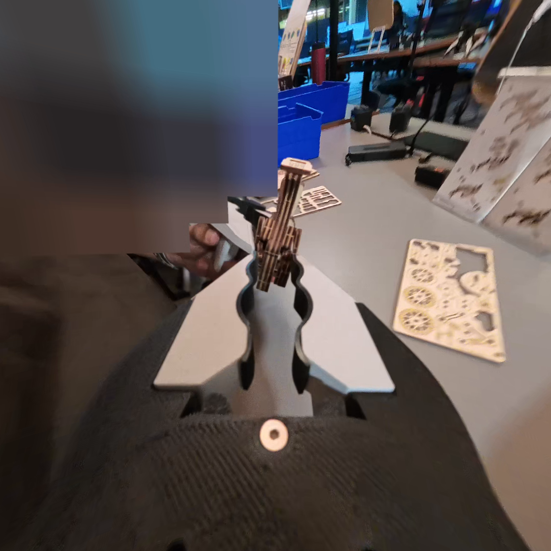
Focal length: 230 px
Prompt: Where along the depth axis is pixel (384, 104), counting from the camera, in millimeters?
Response: 2888

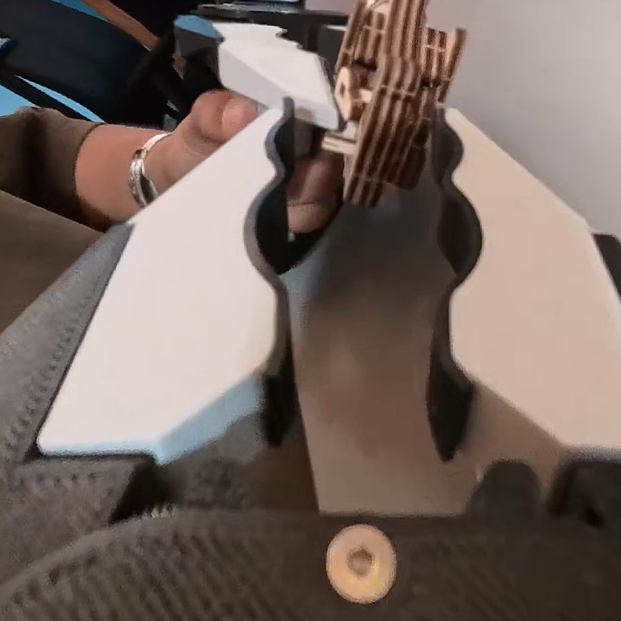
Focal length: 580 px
Prompt: Where along the depth axis is pixel (506, 588), counting from the camera, in millimeters?
Response: 55

